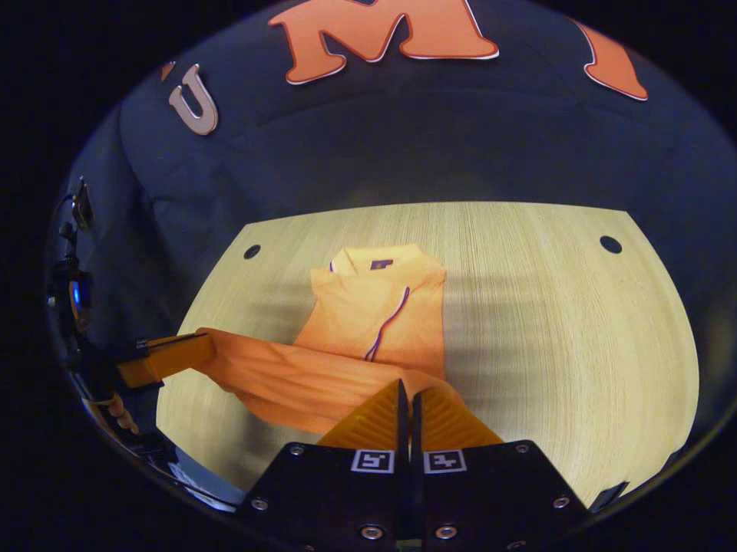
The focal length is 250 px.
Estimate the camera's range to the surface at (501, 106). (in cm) 26.9 cm.
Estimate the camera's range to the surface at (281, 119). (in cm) 38.2 cm.
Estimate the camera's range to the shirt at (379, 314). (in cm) 36.4 cm.
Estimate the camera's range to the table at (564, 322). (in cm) 26.2 cm.
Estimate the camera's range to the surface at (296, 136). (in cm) 42.1 cm.
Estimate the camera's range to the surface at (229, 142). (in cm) 44.3 cm.
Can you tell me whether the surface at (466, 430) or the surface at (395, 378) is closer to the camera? The surface at (466, 430).
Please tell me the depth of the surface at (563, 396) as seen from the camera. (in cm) 19.3 cm.
